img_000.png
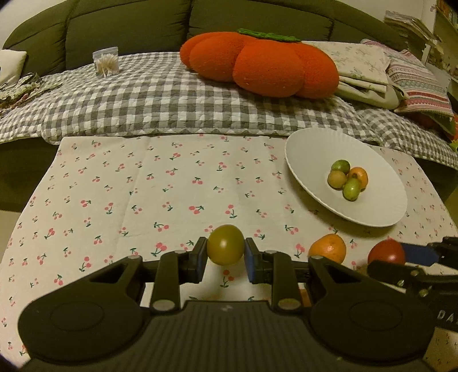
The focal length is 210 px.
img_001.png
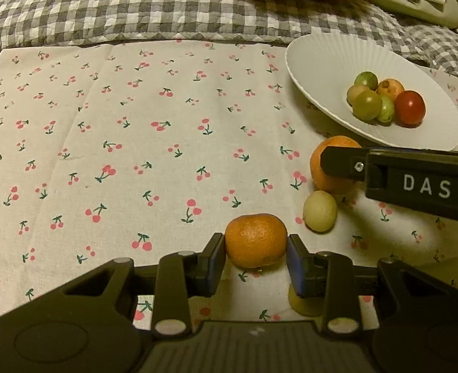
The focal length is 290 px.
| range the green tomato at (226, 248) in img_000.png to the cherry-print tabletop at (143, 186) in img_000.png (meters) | 0.174 |
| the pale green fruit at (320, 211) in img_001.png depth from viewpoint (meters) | 0.182 |
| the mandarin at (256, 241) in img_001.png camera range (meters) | 0.144 |
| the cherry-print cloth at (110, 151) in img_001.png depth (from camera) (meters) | 0.226 |
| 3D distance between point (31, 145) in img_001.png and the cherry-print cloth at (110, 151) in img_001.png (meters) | 0.084 |
